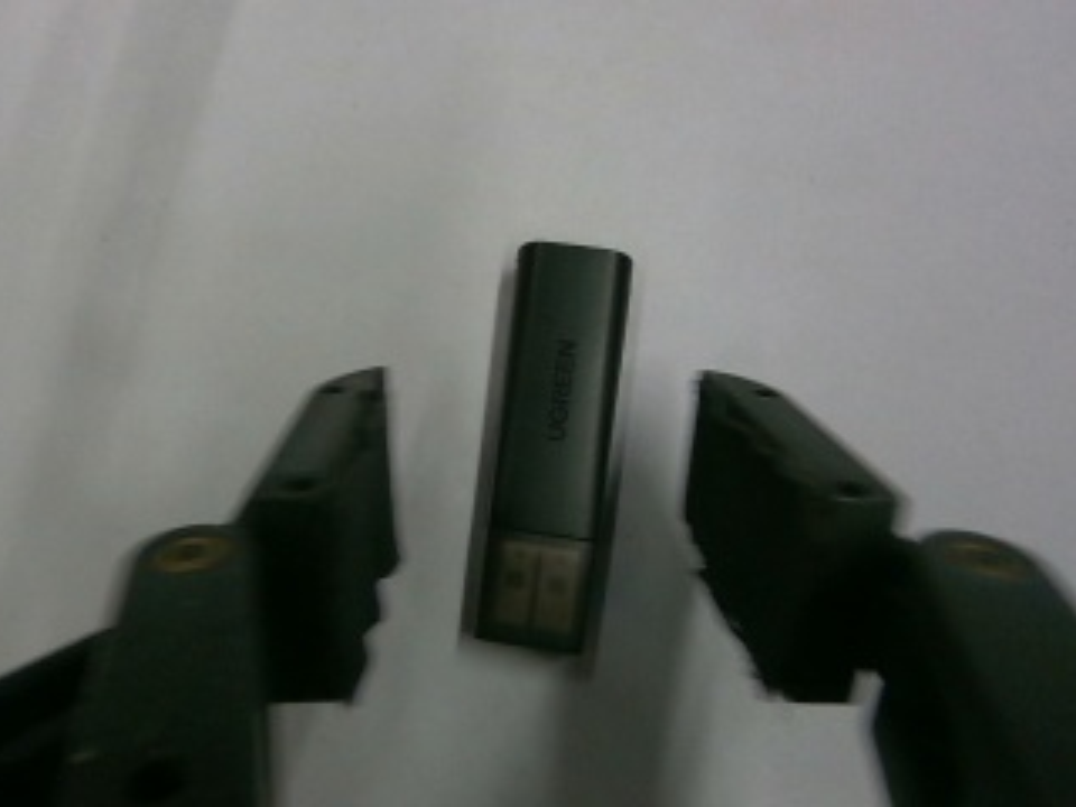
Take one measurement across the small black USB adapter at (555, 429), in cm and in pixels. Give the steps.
Real size: about 6.1 cm
Opposite edges: (527, 646), (579, 246)
Size in pixels = sqrt((579 - 527)^2 + (646 - 246)^2) = 403 px
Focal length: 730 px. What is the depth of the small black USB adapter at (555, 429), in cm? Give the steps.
Depth = focal length * real size / size in pixels = 730 * 6.1 / 403 = 11.0 cm
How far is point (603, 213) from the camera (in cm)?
12.6
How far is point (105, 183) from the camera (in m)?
0.13
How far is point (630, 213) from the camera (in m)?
0.13
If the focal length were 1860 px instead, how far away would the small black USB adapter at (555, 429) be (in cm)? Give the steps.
Depth = focal length * real size / size in pixels = 1860 * 6.1 / 403 = 28.2 cm
